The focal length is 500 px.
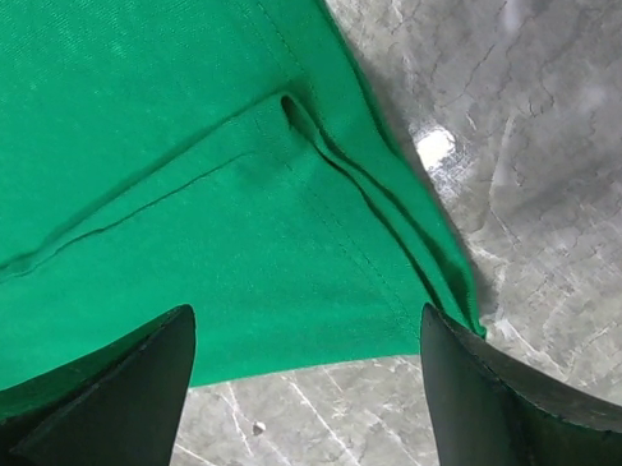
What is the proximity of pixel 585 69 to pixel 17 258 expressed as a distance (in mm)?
263

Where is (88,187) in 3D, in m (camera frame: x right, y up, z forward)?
(-0.090, 0.019, 0.206)

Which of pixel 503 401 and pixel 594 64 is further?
pixel 594 64

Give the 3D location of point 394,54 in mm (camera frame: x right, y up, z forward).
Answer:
(22, 48, 135)

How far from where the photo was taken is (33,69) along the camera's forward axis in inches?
7.03

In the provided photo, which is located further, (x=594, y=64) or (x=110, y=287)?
(x=110, y=287)

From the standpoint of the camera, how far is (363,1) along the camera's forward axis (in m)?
0.13

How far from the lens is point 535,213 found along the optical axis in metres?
0.15

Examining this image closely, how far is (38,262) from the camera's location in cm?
24.4

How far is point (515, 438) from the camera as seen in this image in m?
0.07

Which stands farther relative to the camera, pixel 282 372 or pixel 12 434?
pixel 282 372

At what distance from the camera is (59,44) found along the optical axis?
16.8 cm

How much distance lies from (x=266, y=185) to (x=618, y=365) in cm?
13.9

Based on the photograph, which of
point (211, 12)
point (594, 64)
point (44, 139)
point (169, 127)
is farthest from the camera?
point (44, 139)

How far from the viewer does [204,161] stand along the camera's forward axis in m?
0.17

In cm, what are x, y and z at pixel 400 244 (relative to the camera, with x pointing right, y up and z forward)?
(3.0, -0.4, 16.6)

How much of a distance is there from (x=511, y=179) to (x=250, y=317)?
0.12 m

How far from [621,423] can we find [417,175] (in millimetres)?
101

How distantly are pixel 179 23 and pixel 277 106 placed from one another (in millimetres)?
37

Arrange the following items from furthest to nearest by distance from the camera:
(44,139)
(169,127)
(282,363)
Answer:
(282,363) > (44,139) > (169,127)

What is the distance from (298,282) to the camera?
0.647 ft

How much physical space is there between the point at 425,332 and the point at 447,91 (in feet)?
0.22

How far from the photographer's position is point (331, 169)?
157 millimetres
